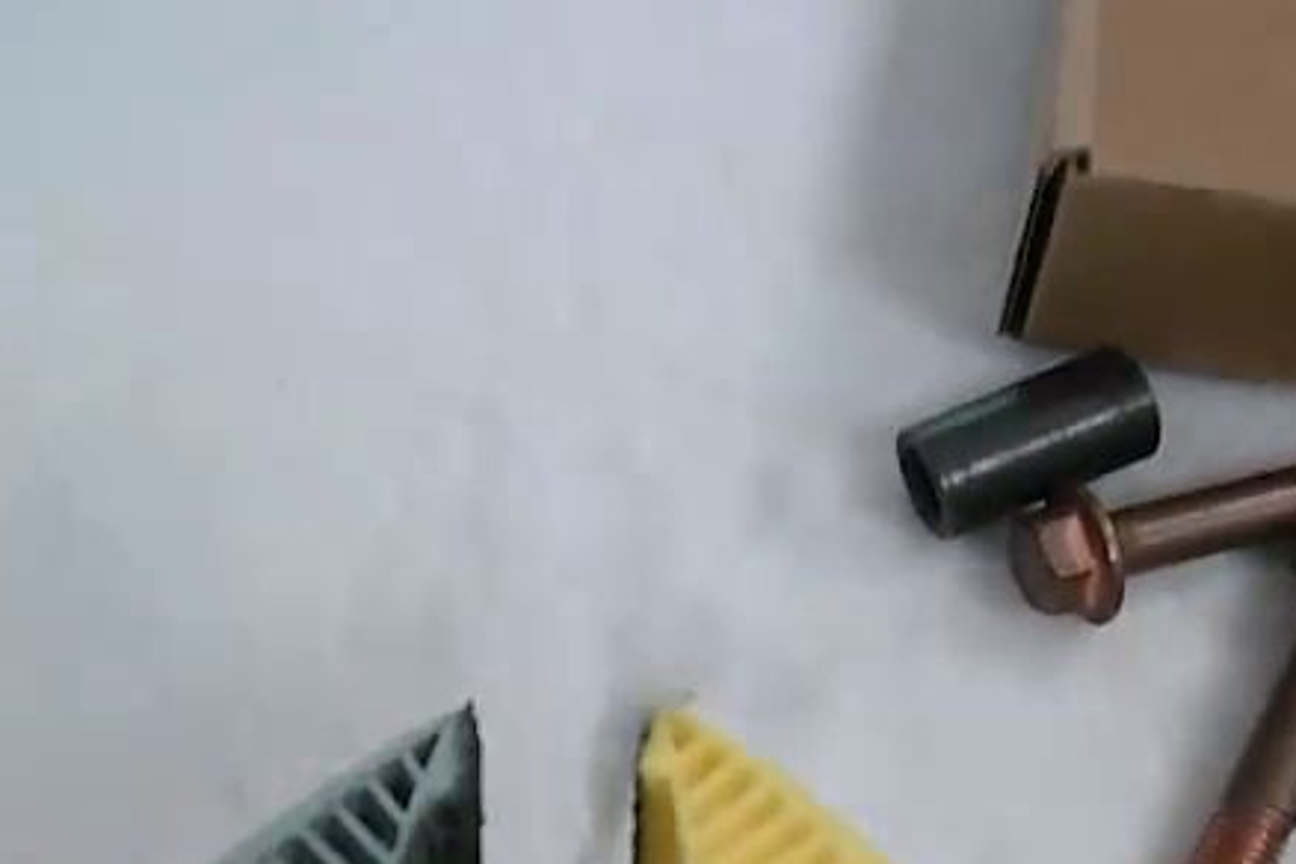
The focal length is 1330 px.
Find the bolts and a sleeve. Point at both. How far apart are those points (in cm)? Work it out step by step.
Bolts: at (1276, 758), depth ~ 18.0 cm
Sleeve: at (1028, 442), depth ~ 20.0 cm
Difference in the image plane ~ 5.1 cm
Depth difference = 20.0 - 18.0 = 2.0 cm
Distance = sqrt(difference in the image plane**2 + depth difference**2) = sqrt(5.1**2 + 2.0**2) = 5.5 cm
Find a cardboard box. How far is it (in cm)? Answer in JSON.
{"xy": [1294, 81], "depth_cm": 23.5}
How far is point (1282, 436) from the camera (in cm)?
20.5
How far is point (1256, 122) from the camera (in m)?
0.23
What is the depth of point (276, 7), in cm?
30.4
